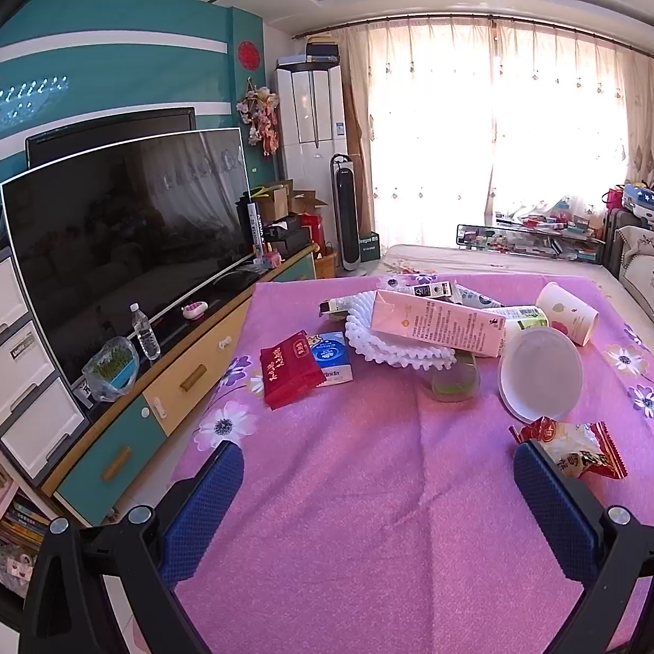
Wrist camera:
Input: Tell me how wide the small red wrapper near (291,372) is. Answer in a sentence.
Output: A gripper closing on the small red wrapper near (291,372) needs an opening of about 2.6 in.
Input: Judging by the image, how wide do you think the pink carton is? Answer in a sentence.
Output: The width across the pink carton works out to 1.6 in.
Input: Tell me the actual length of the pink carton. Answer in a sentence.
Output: The estimate for the length of the pink carton is 5.0 in.
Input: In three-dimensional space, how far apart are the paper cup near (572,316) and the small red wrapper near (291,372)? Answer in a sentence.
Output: Measured point to point, the paper cup near (572,316) and the small red wrapper near (291,372) are 14.7 in apart.
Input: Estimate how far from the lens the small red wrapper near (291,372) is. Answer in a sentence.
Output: The small red wrapper near (291,372) has a depth from the camera of 14.6 in.
